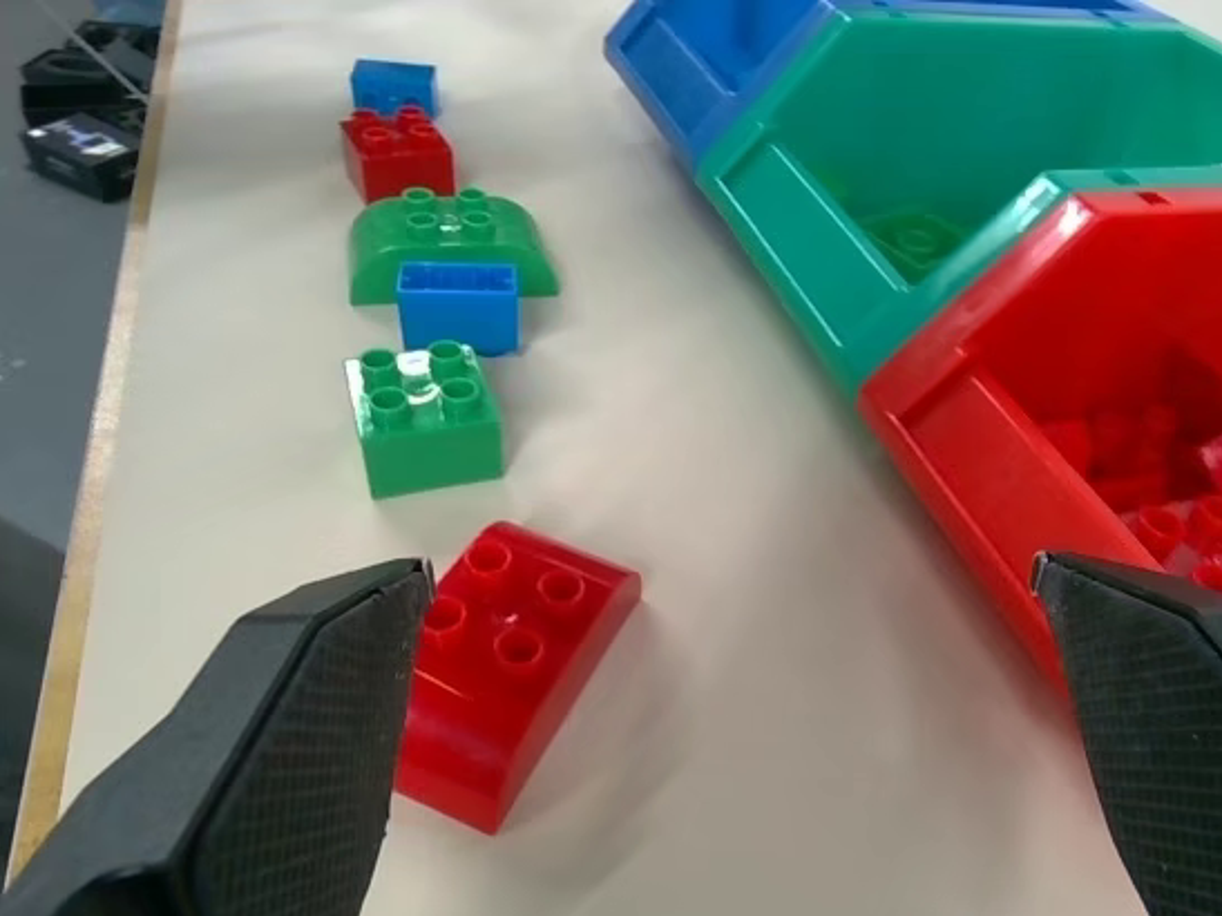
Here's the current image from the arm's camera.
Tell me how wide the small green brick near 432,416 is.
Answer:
32 millimeters
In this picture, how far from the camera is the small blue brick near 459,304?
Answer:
241 millimeters
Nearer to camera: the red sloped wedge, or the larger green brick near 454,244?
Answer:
The red sloped wedge
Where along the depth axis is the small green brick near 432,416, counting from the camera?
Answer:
210 millimeters
